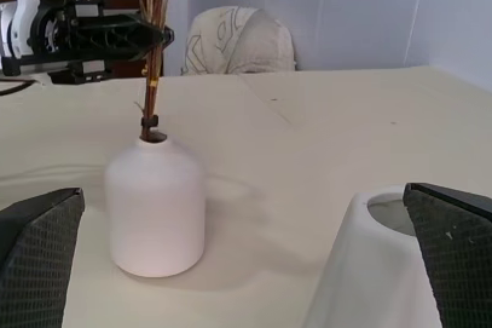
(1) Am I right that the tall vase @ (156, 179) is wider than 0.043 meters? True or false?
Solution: True
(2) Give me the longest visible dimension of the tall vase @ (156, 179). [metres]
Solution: 0.101
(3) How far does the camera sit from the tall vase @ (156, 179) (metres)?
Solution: 0.332
